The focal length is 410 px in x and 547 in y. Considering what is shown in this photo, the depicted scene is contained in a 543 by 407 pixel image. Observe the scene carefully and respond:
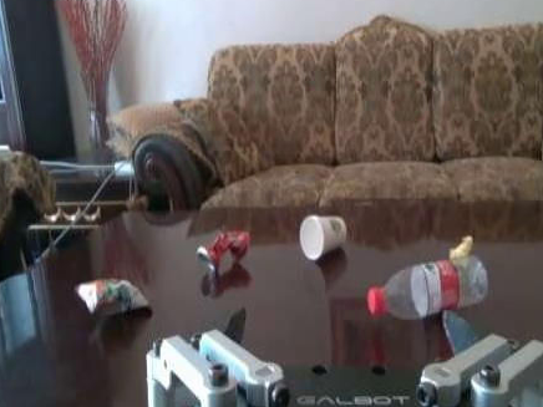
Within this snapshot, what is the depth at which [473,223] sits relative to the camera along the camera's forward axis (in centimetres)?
102.2

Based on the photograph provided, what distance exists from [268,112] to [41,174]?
3.695 ft

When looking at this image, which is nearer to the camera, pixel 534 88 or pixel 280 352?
pixel 280 352

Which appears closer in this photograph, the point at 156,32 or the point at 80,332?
the point at 80,332

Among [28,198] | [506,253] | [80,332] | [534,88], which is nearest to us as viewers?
[80,332]

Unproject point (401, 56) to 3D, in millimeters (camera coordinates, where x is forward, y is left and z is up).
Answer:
(2122, -709, 601)

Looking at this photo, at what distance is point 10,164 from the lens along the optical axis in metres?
1.530

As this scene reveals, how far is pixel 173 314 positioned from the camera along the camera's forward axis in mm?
765

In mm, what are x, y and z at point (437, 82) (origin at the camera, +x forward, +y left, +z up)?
(2073, -893, 487)

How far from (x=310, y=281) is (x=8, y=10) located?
2573 mm

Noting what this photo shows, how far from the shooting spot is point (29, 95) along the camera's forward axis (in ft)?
8.856

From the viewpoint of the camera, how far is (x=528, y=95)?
75.39 inches

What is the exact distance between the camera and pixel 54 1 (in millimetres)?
2889

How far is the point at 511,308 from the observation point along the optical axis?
2.122 ft

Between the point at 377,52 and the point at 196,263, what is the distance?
1577mm

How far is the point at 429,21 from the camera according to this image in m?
2.304

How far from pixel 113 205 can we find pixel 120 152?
1.420 ft

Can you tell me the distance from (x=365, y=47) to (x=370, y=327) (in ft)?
5.804

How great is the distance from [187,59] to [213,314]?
2210 millimetres

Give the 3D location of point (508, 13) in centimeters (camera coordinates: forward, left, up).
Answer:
(218.0, -137.8, 83.2)

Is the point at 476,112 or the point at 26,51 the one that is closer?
the point at 476,112

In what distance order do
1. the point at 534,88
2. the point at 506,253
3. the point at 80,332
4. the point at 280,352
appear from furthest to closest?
1. the point at 534,88
2. the point at 506,253
3. the point at 80,332
4. the point at 280,352

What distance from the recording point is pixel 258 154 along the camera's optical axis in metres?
2.167
